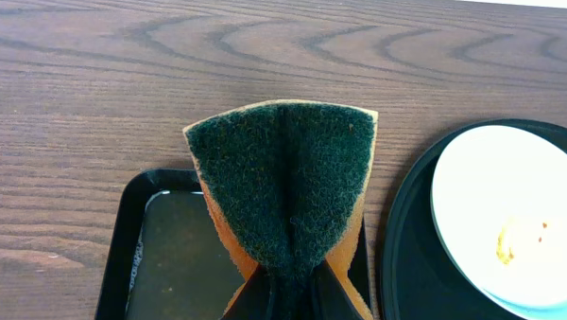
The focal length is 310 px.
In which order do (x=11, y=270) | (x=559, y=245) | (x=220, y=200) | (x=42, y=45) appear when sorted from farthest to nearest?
1. (x=42, y=45)
2. (x=559, y=245)
3. (x=11, y=270)
4. (x=220, y=200)

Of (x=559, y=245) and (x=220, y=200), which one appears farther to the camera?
(x=559, y=245)

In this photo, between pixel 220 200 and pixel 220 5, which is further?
pixel 220 5

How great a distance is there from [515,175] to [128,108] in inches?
15.72

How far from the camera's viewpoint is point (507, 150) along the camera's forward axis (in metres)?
0.310

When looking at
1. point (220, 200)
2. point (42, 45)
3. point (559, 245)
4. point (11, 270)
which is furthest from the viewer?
point (42, 45)

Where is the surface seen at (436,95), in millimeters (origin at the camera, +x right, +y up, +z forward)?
(179, 76, 354)

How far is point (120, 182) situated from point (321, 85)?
225 mm

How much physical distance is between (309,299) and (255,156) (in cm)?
4.0

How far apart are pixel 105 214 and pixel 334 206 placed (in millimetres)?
247

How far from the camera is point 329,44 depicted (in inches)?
14.59

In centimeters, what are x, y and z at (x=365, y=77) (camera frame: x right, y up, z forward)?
(9.5, 9.6, 35.5)

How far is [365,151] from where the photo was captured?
0.270 feet

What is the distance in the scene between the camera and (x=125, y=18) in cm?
35.6

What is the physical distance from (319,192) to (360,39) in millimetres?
348

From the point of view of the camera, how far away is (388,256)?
260 mm

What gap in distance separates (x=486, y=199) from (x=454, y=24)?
254mm

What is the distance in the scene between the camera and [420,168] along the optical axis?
0.296 metres

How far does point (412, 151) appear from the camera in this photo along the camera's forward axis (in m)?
0.318

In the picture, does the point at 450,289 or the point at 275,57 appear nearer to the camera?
the point at 450,289

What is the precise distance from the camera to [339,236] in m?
0.082

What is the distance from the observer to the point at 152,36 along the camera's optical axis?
0.349m

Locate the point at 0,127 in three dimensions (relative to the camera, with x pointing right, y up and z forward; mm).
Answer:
(-259, 30, 287)
